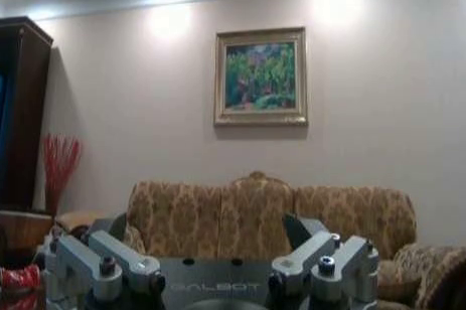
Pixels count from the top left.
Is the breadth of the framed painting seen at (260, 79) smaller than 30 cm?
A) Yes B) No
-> B)
